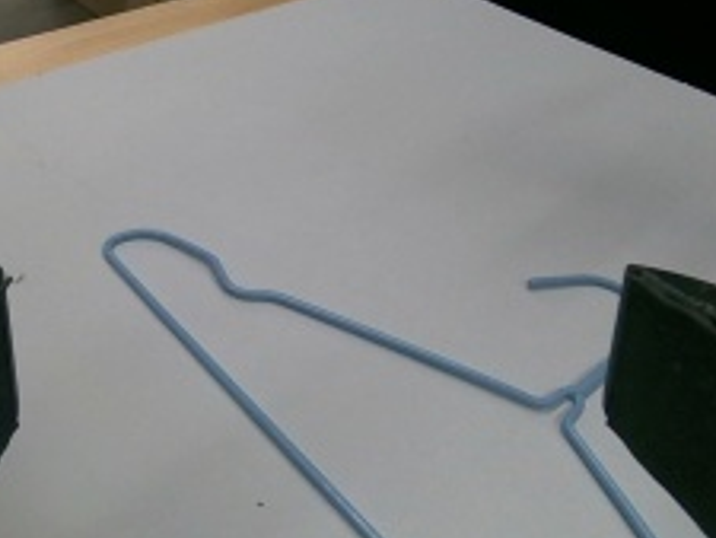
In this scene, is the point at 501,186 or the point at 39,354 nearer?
the point at 39,354

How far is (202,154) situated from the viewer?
0.40 meters

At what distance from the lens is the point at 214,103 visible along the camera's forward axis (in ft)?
1.46

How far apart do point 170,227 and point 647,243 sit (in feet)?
0.85

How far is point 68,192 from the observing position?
1.163 ft

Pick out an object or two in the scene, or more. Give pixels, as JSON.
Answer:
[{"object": "hanger", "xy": [361, 329]}]

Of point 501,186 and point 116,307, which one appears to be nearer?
point 116,307

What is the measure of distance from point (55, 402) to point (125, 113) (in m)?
0.22

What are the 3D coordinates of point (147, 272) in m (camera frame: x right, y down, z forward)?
(-0.101, 0.002, 0.323)

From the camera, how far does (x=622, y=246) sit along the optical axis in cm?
40.1

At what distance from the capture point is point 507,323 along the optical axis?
13.49 inches

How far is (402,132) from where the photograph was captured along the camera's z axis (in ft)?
1.49

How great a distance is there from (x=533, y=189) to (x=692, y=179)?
10.8 centimetres

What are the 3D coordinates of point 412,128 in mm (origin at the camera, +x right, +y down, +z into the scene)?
(33, -91, 460)

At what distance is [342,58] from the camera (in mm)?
519

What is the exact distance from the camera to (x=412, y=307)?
338 mm

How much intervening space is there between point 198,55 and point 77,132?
0.423ft

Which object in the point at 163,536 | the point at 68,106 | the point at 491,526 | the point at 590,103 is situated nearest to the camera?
the point at 163,536
